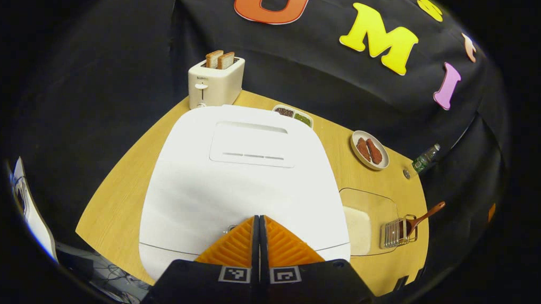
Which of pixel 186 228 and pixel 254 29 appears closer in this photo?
pixel 186 228

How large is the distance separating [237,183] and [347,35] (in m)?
0.692

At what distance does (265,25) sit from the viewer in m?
0.465

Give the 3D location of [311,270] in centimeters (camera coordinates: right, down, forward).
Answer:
(2.3, 7.2, 6.7)

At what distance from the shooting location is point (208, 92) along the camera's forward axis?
1.336 feet

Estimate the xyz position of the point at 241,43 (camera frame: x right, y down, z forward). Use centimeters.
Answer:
(-10.9, -48.2, 53.1)

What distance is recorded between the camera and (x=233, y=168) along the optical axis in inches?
7.46

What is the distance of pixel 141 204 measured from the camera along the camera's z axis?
0.257 metres

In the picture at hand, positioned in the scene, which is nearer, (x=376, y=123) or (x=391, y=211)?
(x=391, y=211)

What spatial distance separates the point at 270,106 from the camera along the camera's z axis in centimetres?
60.2

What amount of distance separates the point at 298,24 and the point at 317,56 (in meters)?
0.163

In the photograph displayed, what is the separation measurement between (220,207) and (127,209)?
10.68 inches

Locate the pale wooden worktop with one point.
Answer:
(122, 207)

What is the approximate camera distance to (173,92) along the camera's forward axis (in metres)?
0.692

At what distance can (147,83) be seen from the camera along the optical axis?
533mm

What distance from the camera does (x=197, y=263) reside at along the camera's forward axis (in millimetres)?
68

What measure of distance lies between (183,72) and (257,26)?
1.350 ft
